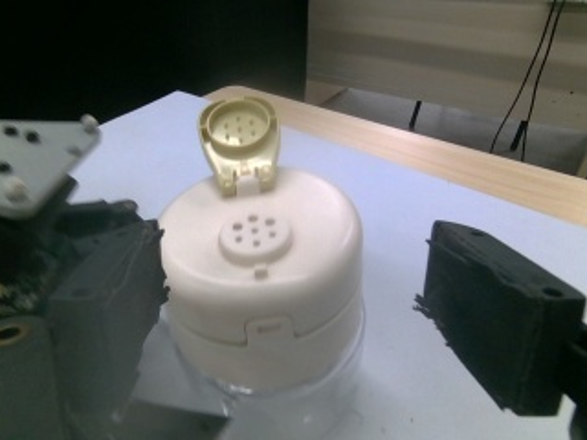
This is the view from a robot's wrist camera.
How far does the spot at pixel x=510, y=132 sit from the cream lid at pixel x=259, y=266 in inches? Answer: 74.2
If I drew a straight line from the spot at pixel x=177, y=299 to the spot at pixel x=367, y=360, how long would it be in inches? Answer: 5.4
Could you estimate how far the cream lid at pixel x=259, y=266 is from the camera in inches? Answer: 4.8
